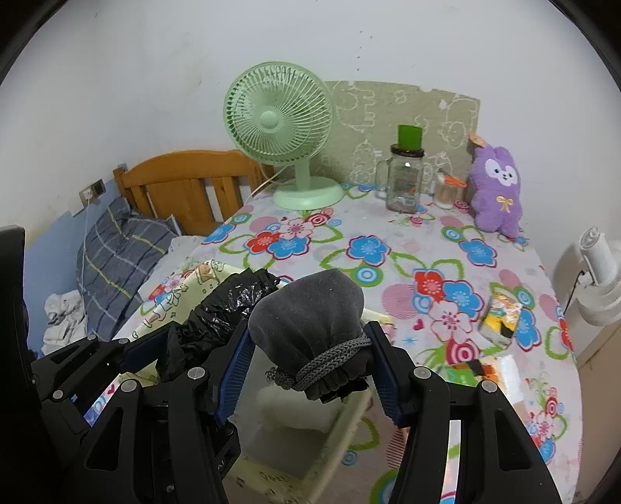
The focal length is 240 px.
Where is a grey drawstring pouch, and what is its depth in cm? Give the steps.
Location: (310, 318)
Edges: (266, 356), (364, 323)
Span in pixels = √((364 − 266)² + (356 − 323)²) = 103 px
Real span ≈ 4.5 cm
Depth = focal length × real span ÷ span in pixels = 240 × 4.5 ÷ 103 = 10.5 cm
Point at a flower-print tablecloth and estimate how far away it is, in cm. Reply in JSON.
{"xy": [446, 240], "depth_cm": 40.0}
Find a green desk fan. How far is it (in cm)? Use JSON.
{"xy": [279, 120], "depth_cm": 36.1}
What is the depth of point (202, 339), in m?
0.13
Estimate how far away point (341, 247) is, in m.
0.41
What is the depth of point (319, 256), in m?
0.39
